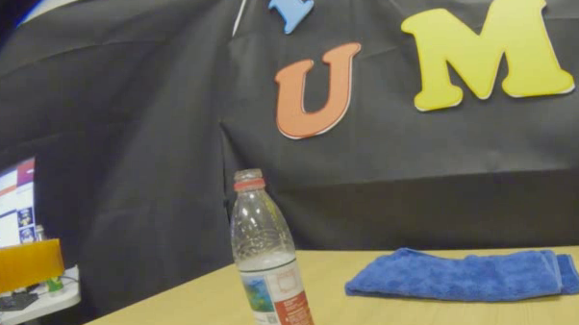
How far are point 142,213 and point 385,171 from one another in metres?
0.810

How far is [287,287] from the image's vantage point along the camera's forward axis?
0.278m

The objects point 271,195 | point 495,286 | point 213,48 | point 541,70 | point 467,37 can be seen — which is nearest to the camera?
point 495,286

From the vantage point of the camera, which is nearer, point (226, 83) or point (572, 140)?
point (572, 140)

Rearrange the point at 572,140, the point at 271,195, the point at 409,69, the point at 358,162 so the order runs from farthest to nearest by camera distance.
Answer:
the point at 271,195 > the point at 358,162 > the point at 409,69 > the point at 572,140

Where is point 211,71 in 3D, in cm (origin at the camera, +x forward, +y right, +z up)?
(112.9, -31.1, 39.5)

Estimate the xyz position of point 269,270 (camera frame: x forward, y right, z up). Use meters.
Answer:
(0.277, -0.021, -0.109)

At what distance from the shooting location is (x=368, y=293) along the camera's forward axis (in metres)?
0.459

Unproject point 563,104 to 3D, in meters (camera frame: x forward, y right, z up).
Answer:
(0.448, 0.496, 0.178)

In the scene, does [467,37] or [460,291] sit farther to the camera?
[467,37]

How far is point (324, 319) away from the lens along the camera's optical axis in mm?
392

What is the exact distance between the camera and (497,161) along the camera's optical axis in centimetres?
55.1

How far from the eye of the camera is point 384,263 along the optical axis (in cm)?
54.3

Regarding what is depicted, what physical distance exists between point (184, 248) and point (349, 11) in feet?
3.136

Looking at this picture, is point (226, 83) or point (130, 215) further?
point (226, 83)

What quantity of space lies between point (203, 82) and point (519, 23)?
96.4 cm

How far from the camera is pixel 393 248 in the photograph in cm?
74.9

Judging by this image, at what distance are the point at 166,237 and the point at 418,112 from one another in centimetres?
85.4

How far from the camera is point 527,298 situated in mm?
292

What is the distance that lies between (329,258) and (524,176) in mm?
532

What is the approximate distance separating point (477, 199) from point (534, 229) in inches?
5.75

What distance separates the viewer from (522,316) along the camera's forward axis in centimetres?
25.1

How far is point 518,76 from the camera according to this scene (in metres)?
0.517
